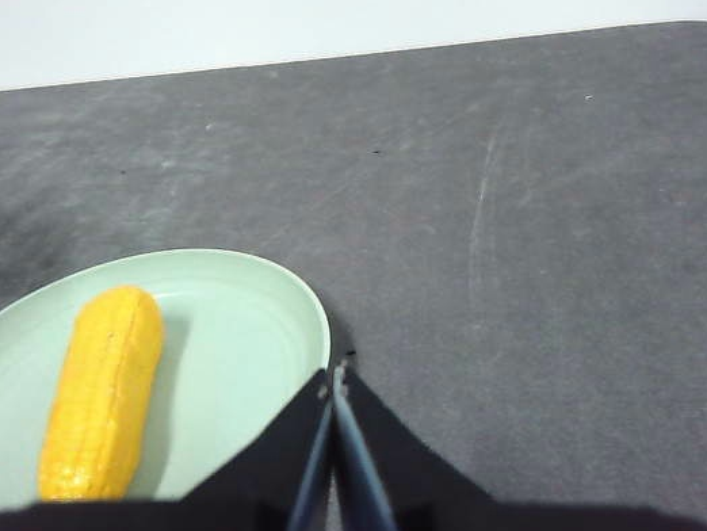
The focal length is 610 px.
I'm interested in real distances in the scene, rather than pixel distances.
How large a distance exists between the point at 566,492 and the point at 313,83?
21.48 inches

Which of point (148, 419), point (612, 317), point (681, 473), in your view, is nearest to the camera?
point (681, 473)

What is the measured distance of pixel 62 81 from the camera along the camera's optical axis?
79.4 cm

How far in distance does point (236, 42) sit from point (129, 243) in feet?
1.36

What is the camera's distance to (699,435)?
251mm

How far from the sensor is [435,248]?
382 millimetres

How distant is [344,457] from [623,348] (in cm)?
22.9

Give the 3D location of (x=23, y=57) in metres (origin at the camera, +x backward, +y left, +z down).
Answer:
(-0.778, 0.425, -0.268)

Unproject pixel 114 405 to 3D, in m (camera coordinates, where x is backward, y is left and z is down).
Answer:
(-0.250, 0.099, 0.058)

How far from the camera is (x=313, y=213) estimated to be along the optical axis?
1.432 feet

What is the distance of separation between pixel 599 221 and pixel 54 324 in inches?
12.99

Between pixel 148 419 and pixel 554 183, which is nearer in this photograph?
pixel 148 419

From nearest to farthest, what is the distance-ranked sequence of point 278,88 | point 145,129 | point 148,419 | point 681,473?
point 681,473 → point 148,419 → point 145,129 → point 278,88

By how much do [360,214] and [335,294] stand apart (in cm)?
9.0

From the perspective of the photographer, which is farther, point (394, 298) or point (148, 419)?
point (394, 298)

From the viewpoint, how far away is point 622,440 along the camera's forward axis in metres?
0.25

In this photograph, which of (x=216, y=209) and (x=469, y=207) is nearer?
(x=469, y=207)

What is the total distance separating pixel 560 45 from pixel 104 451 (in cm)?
64.0

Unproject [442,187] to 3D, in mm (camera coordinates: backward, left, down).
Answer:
(-447, -65, -57)

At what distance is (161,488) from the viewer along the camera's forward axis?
253 mm

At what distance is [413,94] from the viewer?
614mm

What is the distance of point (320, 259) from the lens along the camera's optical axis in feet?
1.27

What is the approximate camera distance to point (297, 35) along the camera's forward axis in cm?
74.5
